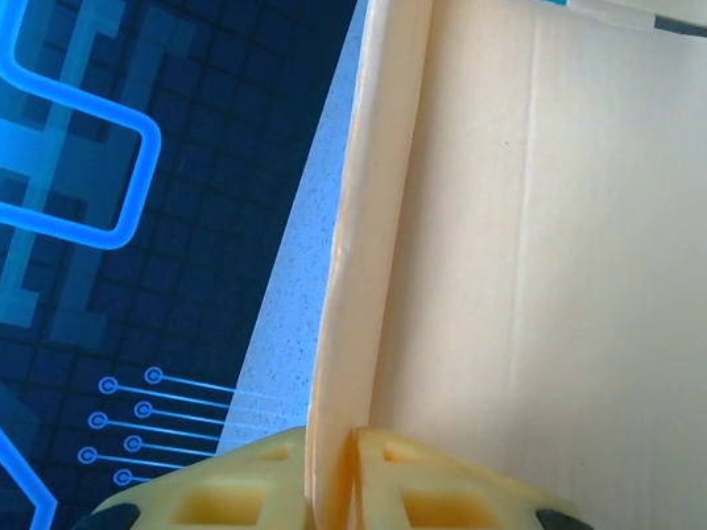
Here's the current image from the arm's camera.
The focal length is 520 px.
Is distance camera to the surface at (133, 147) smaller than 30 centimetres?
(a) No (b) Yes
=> a
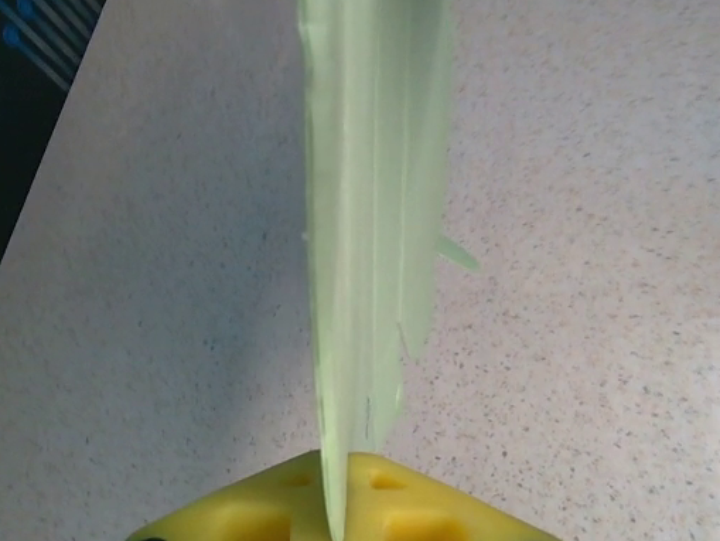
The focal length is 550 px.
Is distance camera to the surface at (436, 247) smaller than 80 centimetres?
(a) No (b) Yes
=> b
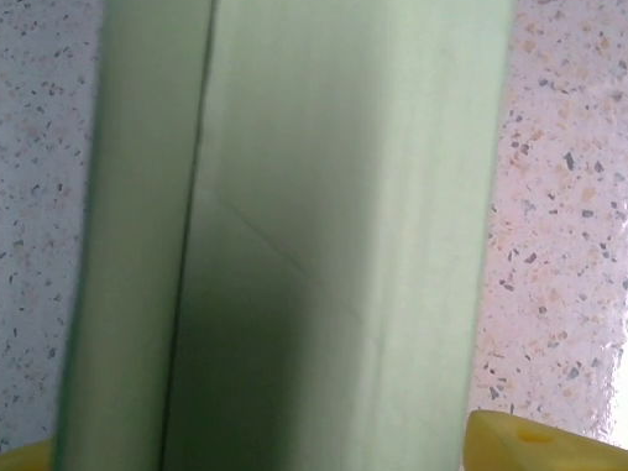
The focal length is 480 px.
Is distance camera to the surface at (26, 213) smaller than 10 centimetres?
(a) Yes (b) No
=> b
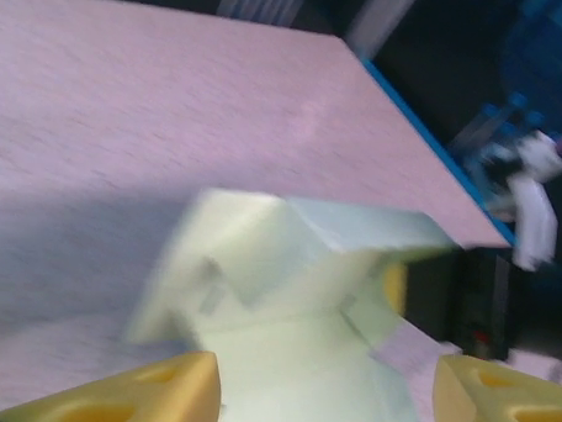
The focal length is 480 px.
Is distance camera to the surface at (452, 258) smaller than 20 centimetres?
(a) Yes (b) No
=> b
